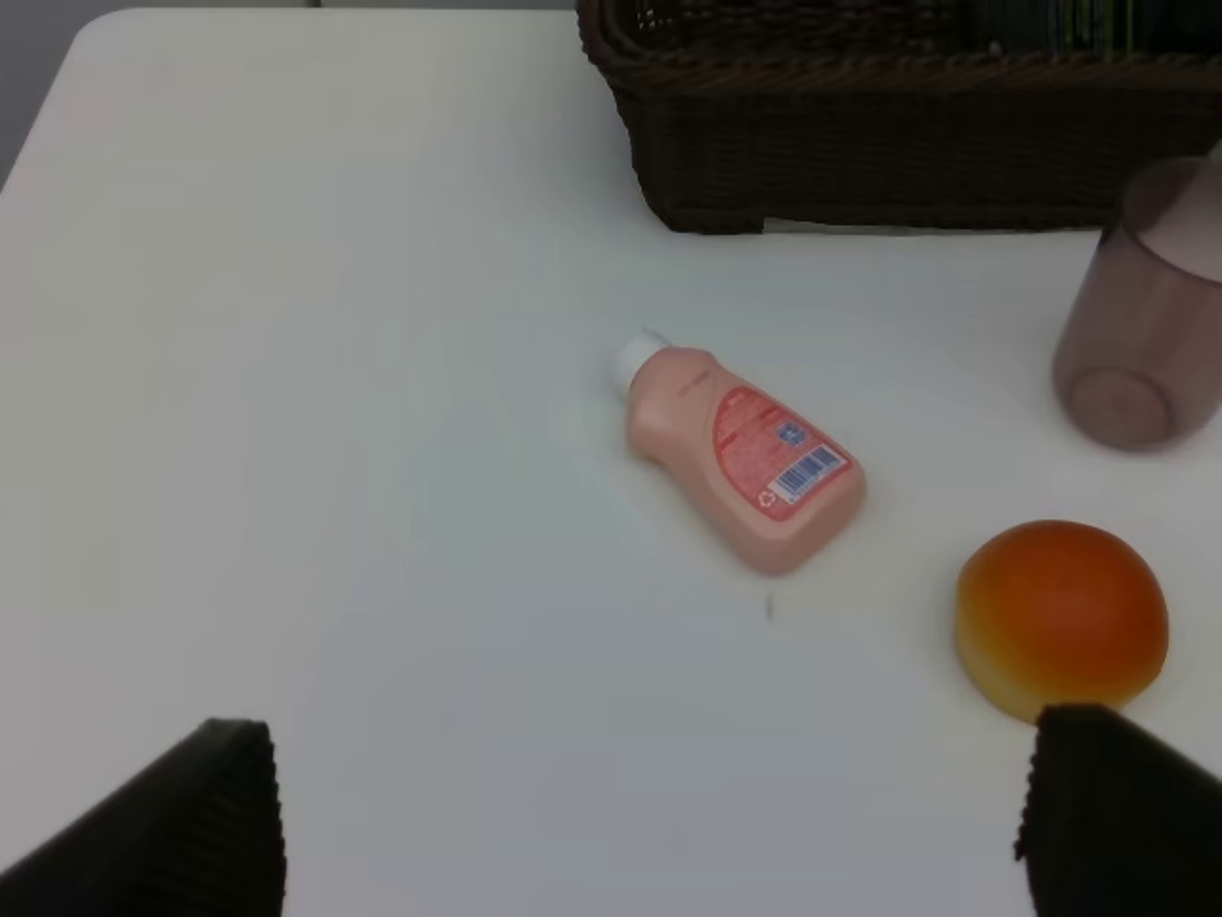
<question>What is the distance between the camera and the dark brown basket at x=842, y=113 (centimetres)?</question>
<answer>46.6 centimetres</answer>
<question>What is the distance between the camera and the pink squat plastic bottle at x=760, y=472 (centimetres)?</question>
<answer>41.1 centimetres</answer>
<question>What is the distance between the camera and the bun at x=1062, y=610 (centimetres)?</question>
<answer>36.5 centimetres</answer>
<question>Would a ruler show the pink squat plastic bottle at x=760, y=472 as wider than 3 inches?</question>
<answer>no</answer>
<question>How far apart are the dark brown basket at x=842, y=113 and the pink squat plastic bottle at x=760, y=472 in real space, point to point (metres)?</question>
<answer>0.158 metres</answer>
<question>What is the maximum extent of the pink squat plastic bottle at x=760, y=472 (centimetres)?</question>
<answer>11.2 centimetres</answer>
